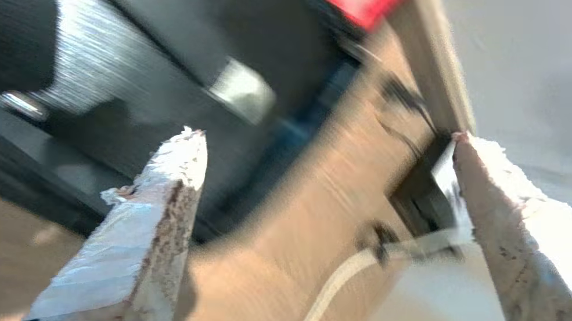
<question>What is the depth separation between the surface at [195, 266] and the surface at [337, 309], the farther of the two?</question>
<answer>around 0.210 m</answer>
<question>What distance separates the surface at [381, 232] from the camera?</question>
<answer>around 0.713 m</answer>
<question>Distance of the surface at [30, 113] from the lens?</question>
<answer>around 0.197 m</answer>
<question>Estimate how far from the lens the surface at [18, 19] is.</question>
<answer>around 0.183 m</answer>
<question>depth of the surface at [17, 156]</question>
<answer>around 0.189 m</answer>
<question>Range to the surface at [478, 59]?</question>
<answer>around 0.498 m</answer>
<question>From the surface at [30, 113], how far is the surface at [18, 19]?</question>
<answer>around 0.046 m</answer>
